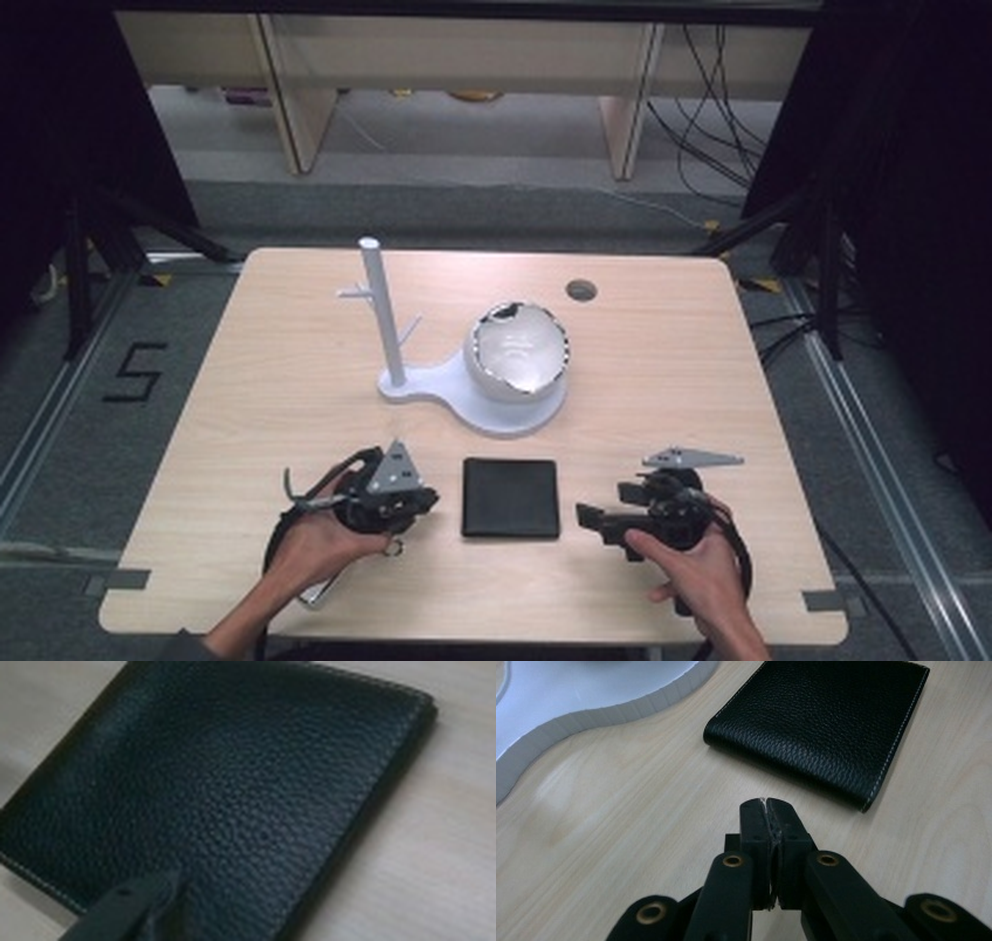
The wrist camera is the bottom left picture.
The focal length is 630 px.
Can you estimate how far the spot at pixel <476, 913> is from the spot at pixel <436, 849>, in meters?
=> 0.021 m.
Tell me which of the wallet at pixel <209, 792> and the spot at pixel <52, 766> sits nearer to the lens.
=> The wallet at pixel <209, 792>.
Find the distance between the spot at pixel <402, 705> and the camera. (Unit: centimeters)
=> 17.3 cm.
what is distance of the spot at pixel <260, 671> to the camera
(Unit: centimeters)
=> 20.5 cm.
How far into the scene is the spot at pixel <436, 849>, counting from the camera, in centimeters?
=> 15.4 cm.
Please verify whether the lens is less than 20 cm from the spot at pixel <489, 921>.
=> Yes.
